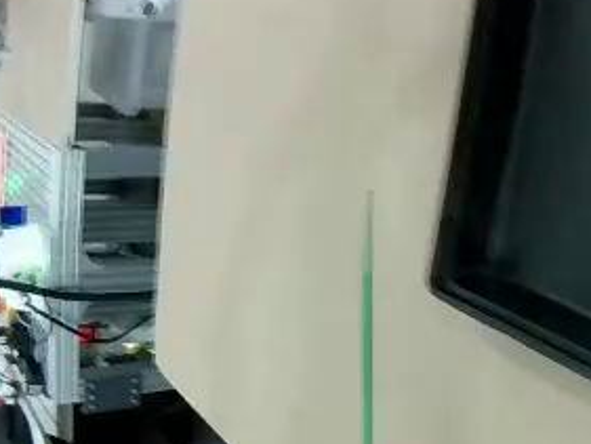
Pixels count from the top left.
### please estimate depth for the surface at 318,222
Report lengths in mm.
475 millimeters

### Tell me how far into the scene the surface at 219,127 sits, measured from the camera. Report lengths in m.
0.592 meters

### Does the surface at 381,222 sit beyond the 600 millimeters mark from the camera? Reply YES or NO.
NO

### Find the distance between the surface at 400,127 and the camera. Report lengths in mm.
407 millimeters

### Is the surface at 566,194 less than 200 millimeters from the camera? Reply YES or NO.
NO

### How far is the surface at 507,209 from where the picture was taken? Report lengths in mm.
341 millimeters

